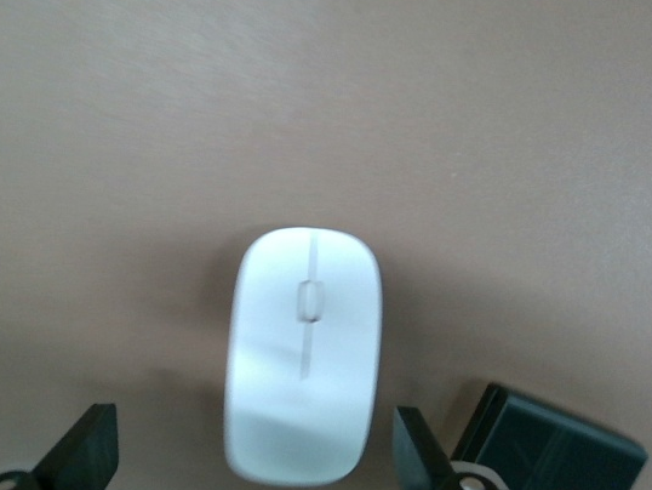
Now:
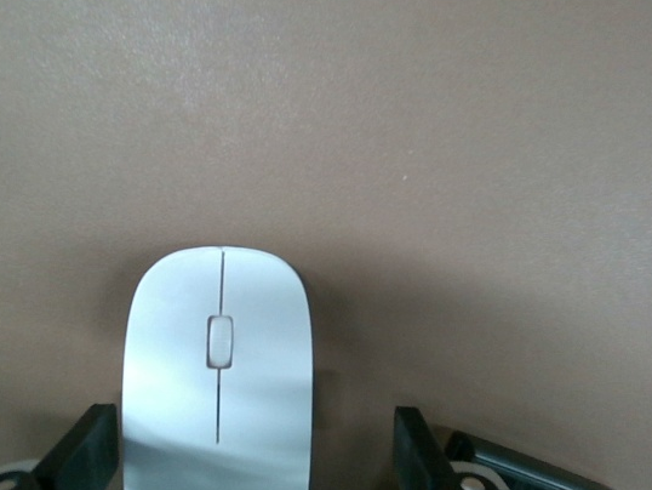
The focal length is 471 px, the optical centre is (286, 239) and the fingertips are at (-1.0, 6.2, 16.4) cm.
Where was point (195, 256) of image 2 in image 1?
[292, 233]
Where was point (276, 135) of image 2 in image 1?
[351, 141]
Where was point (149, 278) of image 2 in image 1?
[255, 250]
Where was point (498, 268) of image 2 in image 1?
[529, 250]
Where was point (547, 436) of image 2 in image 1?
[567, 388]
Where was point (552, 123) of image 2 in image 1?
[577, 128]
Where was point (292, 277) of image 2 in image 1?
[367, 254]
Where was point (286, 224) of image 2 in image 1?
[357, 212]
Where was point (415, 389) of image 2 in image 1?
[457, 353]
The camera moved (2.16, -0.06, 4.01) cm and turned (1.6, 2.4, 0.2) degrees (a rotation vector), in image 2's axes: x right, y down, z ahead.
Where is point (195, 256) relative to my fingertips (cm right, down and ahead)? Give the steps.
Same point in image 1: (292, 233)
Lens distortion: small
With the camera's turn undone = (292, 233) rotated by (-1.6, -2.4, -0.2) degrees = (272, 246)
Parallax in x = 272 - 195 = 77 px
Pixels from centre = 272 - 286 = -14 px
Depth = (focal length * move right - pixels from centre * move ahead) / parallax = (471 * 2.16 - (-14) * 4.01) / 77 = (1017.36 - (-56.14)) / 77 = 1073.5 / 77 = 13.9 cm
Right of the camera = (x - centre x) * depth / focal length = (195 - 286) * 13.9 / 471 = -2.7 cm
Down from the camera = (y - centre y) * depth / focal length = (256 - 239) * 13.9 / 471 = 0.5 cm
From the fingertips = (right, down, depth) - fingertips = (-2.7, 0.5, 13.9) - (-1.0, 6.2, 16.4) = (-1.7, -5.7, -2.5) cm
Between the fingers? no
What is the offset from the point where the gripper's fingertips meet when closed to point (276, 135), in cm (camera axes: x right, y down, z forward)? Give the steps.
Same point in image 1: (351, 141)
Lens distortion: small
With the camera's turn undone = (351, 141) rotated by (-1.6, -2.4, -0.2) degrees = (330, 155)
Parallax in x = 330 - 276 = 54 px
Pixels from centre = 330 - 286 = 44 px
Depth = (focal length * move right - pixels from centre * move ahead) / parallax = (471 * 2.16 - 44 * 4.01) / 54 = (1017.36 - 176.44) / 54 = 840.92 / 54 = 15.6 cm
Right of the camera = (x - centre x) * depth / focal length = (276 - 286) * 15.6 / 471 = -0.3 cm
Down from the camera = (y - centre y) * depth / focal length = (135 - 239) * 15.6 / 471 = -3.4 cm
From the fingertips = (right, down, depth) - fingertips = (-0.3, -3.4, 15.6) - (-1.0, 6.2, 16.4) = (0.7, -9.6, -0.8) cm
Between the fingers? no
